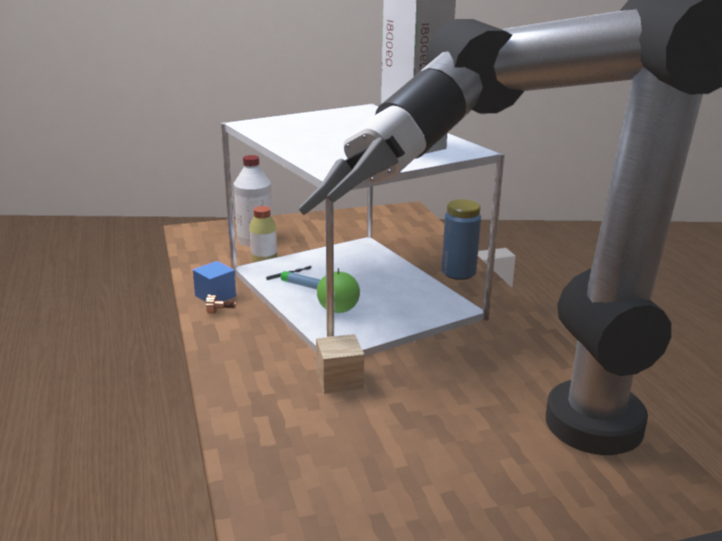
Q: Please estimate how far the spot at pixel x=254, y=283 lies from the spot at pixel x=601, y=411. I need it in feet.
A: Looks like 2.0 feet.
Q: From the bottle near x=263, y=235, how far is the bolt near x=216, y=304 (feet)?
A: Roughly 0.7 feet.
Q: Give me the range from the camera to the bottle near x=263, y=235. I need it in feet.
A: Its depth is about 4.4 feet.
